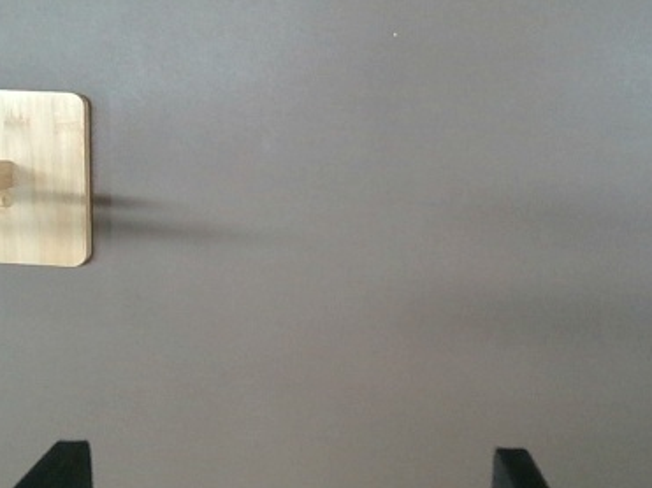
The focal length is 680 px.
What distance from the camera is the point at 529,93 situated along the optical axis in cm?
60.2

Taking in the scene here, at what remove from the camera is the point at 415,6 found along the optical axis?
592 millimetres

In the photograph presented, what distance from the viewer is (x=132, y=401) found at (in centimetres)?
67.3

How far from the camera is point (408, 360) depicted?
2.142 feet

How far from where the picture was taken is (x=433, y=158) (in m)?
0.616

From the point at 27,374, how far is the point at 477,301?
44.2 centimetres

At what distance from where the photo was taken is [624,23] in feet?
1.927

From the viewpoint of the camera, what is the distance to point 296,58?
605 millimetres

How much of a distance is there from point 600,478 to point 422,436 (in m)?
0.180

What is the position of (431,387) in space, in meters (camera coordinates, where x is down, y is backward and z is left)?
(0.137, -0.657, -0.102)

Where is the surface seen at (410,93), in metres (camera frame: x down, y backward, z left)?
(-0.135, -0.606, -0.076)

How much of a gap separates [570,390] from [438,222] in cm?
20.9

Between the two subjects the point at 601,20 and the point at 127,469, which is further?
the point at 127,469

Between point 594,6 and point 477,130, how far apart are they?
14.8 centimetres

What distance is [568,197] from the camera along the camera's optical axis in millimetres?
618

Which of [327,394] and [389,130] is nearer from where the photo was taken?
[389,130]

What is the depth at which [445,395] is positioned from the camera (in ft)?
2.158

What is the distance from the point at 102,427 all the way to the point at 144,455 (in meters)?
0.050

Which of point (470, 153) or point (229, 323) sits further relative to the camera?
point (229, 323)

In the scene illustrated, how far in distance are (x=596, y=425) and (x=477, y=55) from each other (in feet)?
1.219

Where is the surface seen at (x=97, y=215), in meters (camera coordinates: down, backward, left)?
(-0.027, -0.639, 0.213)
